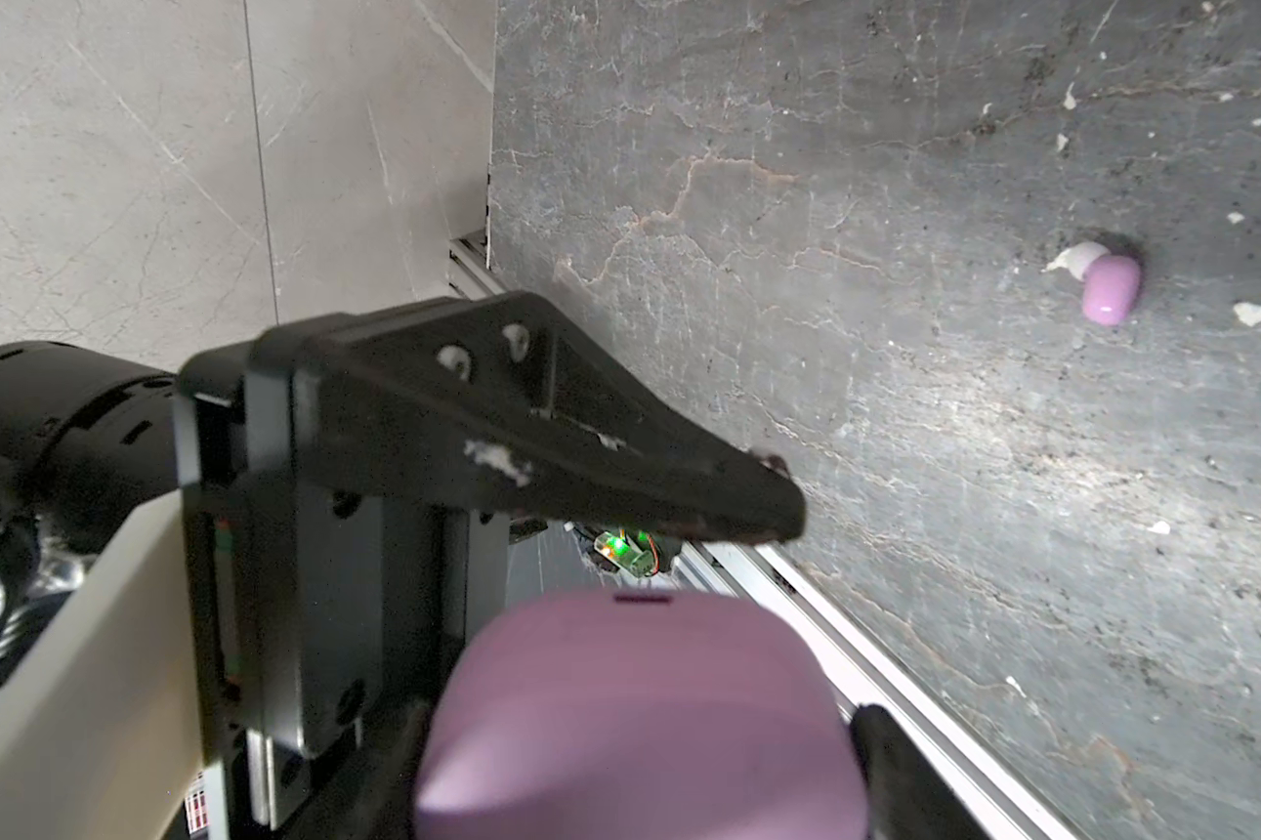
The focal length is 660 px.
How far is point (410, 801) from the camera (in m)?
0.09
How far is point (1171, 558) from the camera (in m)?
0.22
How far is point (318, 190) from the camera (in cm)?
61.2
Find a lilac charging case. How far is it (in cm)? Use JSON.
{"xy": [638, 794], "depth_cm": 8.7}
